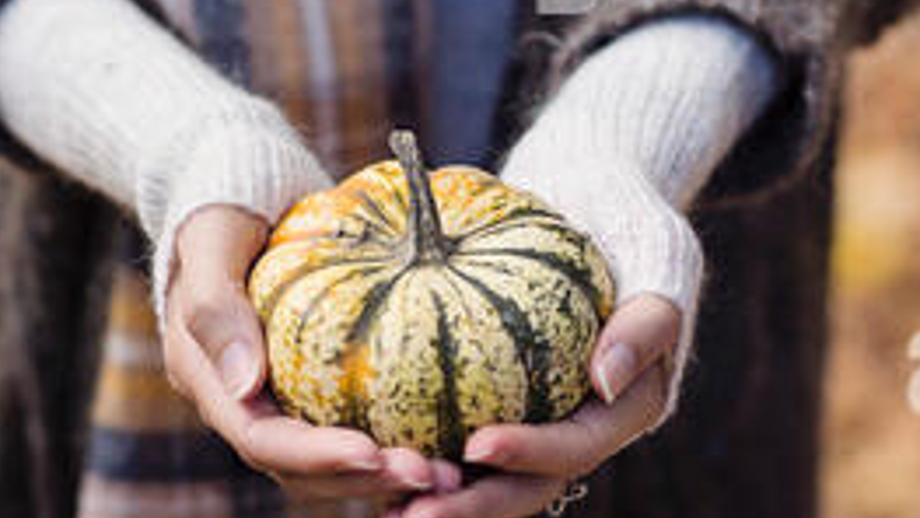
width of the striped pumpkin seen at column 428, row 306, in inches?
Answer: approx. 4.0 inches
